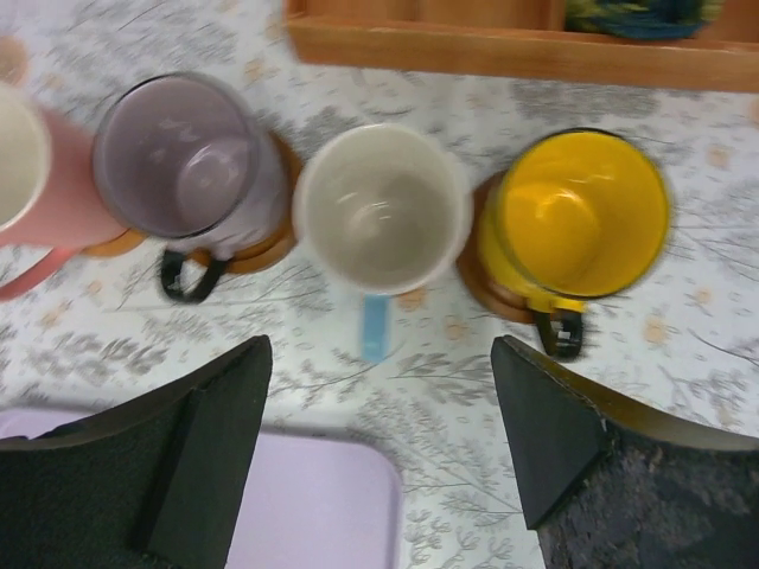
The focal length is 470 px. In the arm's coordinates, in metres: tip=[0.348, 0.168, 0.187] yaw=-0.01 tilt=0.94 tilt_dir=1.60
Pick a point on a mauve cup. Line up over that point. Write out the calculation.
Mauve cup: at (187, 168)
Going straight down, the gripper lands at: (400, 333)
Gap right in the picture ≈ -0.145 m
Gap up in the picture ≈ 0.114 m
Picture right, in the arm's axes = (cos(yaw), sin(yaw)) = (cos(-0.01), sin(-0.01)) = (1.000, -0.010)
Picture up, in the arm's axes = (-sin(yaw), cos(yaw)) = (0.010, 1.000)
Move = gap right × picture right + gap up × picture up = -0.145 × (1.000, -0.010) + 0.114 × (0.010, 1.000) = (-0.144, 0.115) m
Target = tip + move = (0.348, 0.168) + (-0.144, 0.115) = (0.204, 0.283) m
Length of the move = √((-0.144)² + 0.115²) = 0.184 m
Lined up already (within 0.02 m)? 0.184 ≥ 0.02, so no
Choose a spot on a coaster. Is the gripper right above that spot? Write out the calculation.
Coaster: at (269, 251)
Going straight down, the gripper lands at: (400, 333)
Gap right in the picture ≈ -0.091 m
Gap up in the picture ≈ 0.057 m
Picture right, in the arm's axes = (cos(yaw), sin(yaw)) = (cos(-0.01), sin(-0.01)) = (1.000, -0.010)
Picture up, in the arm's axes = (-sin(yaw), cos(yaw)) = (0.010, 1.000)
Move = gap right × picture right + gap up × picture up = -0.091 × (1.000, -0.010) + 0.057 × (0.010, 1.000) = (-0.090, 0.058) m
Target = tip + move = (0.348, 0.168) + (-0.090, 0.058) = (0.258, 0.226) m
Length of the move = √((-0.090)² + 0.058²) = 0.107 m
Lined up (within 0.02 m)? 0.107 ≥ 0.02, so no
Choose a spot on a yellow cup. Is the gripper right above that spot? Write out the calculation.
Yellow cup: at (575, 219)
Going straight down, the gripper lands at: (400, 333)
Gap right in the picture ≈ 0.118 m
Gap up in the picture ≈ 0.076 m
Picture right, in the arm's axes = (cos(yaw), sin(yaw)) = (cos(-0.01), sin(-0.01)) = (1.000, -0.010)
Picture up, in the arm's axes = (-sin(yaw), cos(yaw)) = (0.010, 1.000)
Move = gap right × picture right + gap up × picture up = 0.118 × (1.000, -0.010) + 0.076 × (0.010, 1.000) = (0.119, 0.075) m
Target = tip + move = (0.348, 0.168) + (0.119, 0.075) = (0.467, 0.243) m
Length of the move = √(0.119² + 0.075²) = 0.141 m
Lined up (within 0.02 m)? 0.141 ≥ 0.02, so no
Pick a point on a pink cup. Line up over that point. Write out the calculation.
Pink cup: at (51, 204)
Going straight down, the gripper lands at: (400, 333)
Gap right in the picture ≈ -0.181 m
Gap up in the picture ≈ 0.070 m
Picture right, in the arm's axes = (cos(yaw), sin(yaw)) = (cos(-0.01), sin(-0.01)) = (1.000, -0.010)
Picture up, in the arm's axes = (-sin(yaw), cos(yaw)) = (0.010, 1.000)
Move = gap right × picture right + gap up × picture up = -0.181 × (1.000, -0.010) + 0.070 × (0.010, 1.000) = (-0.180, 0.072) m
Target = tip + move = (0.348, 0.168) + (-0.180, 0.072) = (0.168, 0.240) m
Length of the move = √((-0.180)² + 0.072²) = 0.194 m
Lined up already (within 0.02 m)? 0.194 ≥ 0.02, so no
